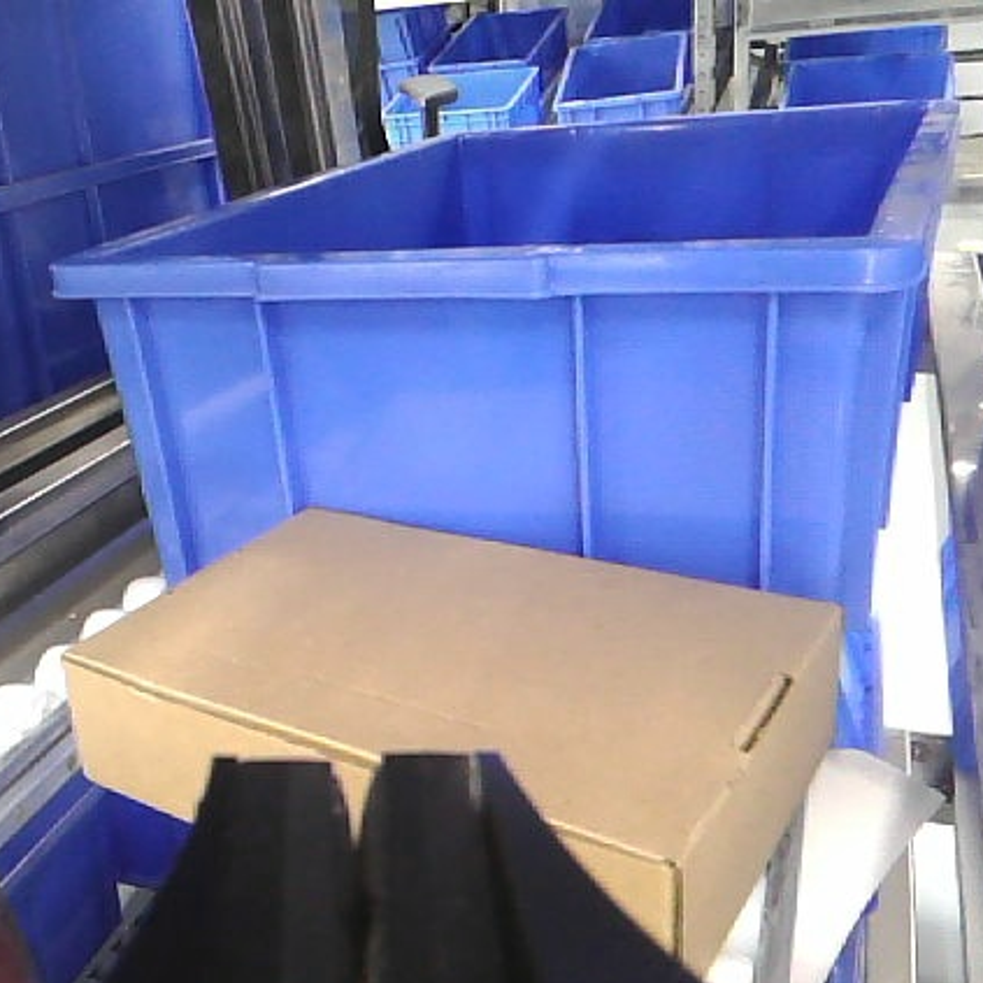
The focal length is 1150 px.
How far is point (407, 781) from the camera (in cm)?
10.7
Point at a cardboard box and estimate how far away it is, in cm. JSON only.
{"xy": [656, 707], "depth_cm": 33.3}
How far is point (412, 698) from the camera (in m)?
0.350
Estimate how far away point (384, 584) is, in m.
0.427
